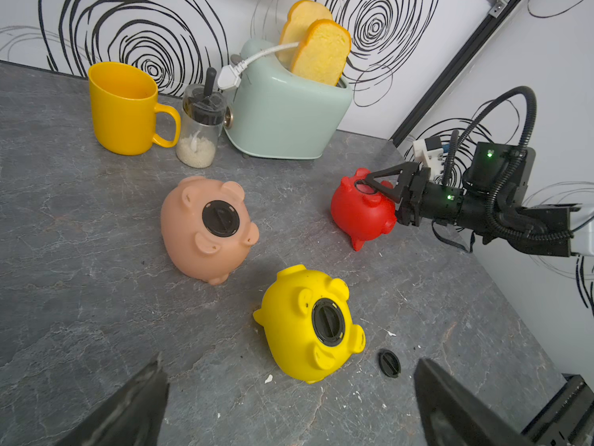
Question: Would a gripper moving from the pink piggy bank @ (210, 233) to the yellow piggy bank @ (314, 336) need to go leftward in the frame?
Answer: no

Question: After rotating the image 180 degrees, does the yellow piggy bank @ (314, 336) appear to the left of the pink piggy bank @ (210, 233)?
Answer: yes

